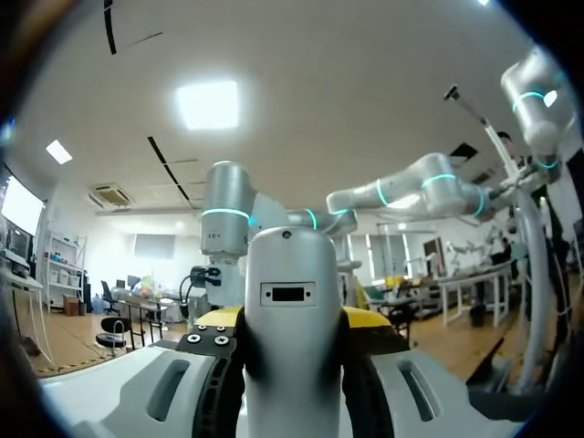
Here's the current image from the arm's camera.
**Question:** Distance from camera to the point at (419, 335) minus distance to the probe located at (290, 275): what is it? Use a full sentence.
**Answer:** The point at (419, 335) sits deeper in the scene than the probe located at (290, 275), by 207 centimeters.

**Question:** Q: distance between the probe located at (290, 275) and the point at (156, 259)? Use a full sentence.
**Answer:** In the real scene, the probe located at (290, 275) and the point at (156, 259) are separated by 539 centimeters, point to point.

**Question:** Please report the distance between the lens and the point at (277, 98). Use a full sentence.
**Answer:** In camera coordinates, the point at (277, 98) has a depth of 161 centimeters.

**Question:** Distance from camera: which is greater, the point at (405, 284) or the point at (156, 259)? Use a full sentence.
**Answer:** Checking the point at (405, 284) against the point at (156, 259), the farther from the camera turns out to be the point at (156, 259).

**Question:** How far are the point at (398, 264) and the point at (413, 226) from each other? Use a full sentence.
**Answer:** A string stretched from the point at (398, 264) to the point at (413, 226) would measure 130 centimeters.

